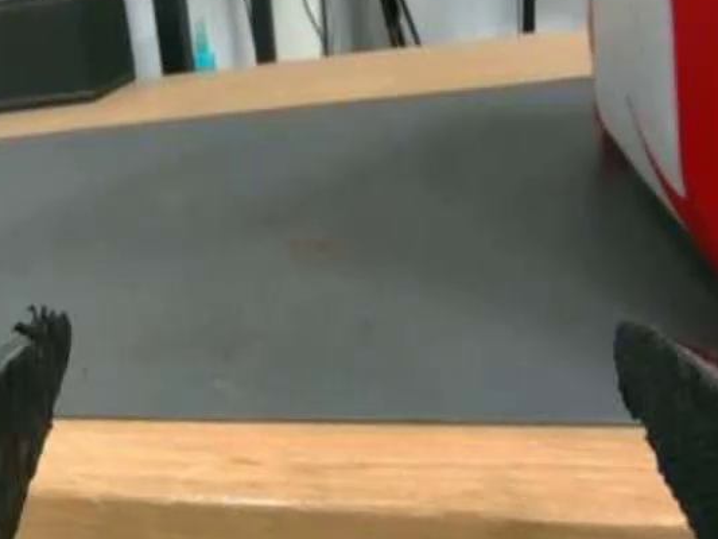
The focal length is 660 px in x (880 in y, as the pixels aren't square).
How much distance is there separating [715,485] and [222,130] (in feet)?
1.664

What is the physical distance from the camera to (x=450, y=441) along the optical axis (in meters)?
0.225

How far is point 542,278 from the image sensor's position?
0.989 feet

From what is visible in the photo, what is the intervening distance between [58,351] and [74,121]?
61.6cm

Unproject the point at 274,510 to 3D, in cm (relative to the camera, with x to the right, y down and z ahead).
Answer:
(-2.8, 5.9, 21.1)

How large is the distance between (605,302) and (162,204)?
27.7 cm

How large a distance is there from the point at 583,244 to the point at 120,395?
218 mm

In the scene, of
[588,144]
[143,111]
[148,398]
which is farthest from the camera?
[143,111]

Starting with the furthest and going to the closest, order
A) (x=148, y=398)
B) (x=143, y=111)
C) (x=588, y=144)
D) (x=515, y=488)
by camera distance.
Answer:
(x=143, y=111)
(x=588, y=144)
(x=148, y=398)
(x=515, y=488)

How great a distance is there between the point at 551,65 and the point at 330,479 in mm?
489

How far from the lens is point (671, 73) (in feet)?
0.784

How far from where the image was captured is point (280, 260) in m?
0.339

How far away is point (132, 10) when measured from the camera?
1.055m

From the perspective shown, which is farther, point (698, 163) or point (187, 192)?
point (187, 192)

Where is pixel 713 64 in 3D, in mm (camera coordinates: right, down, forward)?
(107, -46, 216)

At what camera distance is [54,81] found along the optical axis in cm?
75.4

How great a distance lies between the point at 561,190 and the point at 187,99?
17.71 inches

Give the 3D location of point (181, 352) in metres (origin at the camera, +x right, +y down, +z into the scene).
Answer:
(-0.076, 0.027, 0.275)

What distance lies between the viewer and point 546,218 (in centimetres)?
35.1

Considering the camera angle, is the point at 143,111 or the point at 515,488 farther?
the point at 143,111

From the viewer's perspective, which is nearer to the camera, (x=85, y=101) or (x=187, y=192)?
(x=187, y=192)

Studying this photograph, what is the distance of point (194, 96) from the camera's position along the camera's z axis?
71.3 centimetres

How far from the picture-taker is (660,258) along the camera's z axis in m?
0.308
